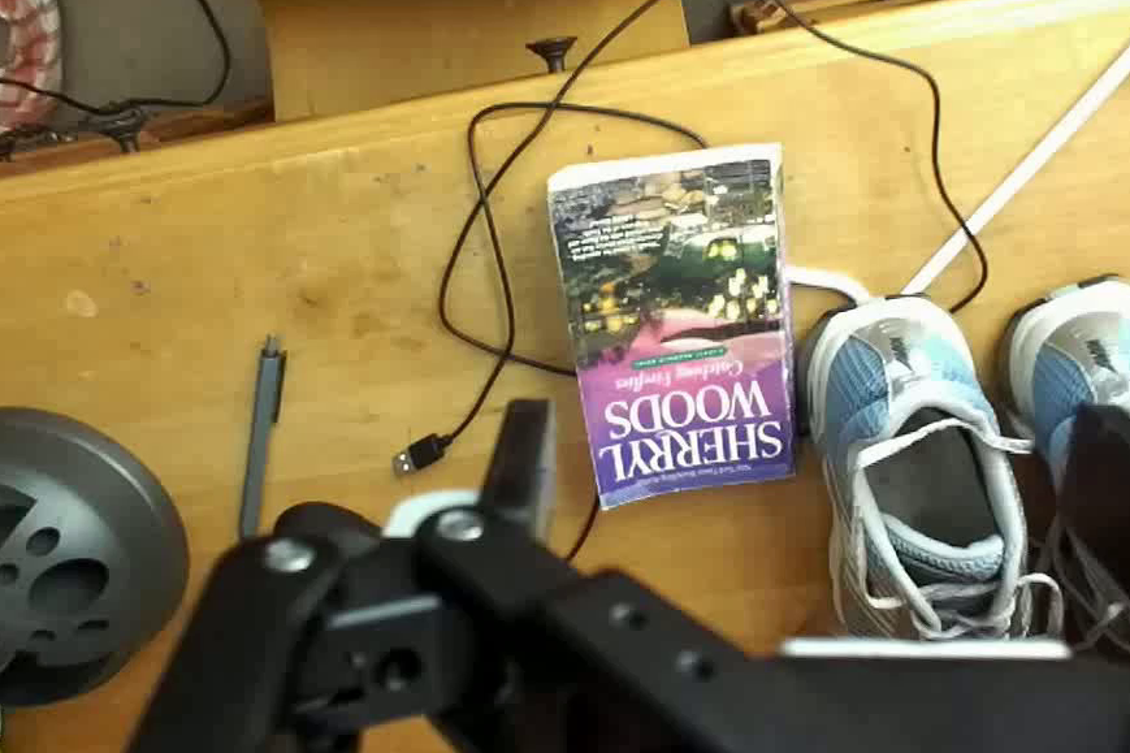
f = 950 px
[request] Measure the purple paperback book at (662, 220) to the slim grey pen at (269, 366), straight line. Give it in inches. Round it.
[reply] Roughly 9 inches.
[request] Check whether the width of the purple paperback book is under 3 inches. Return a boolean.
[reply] False
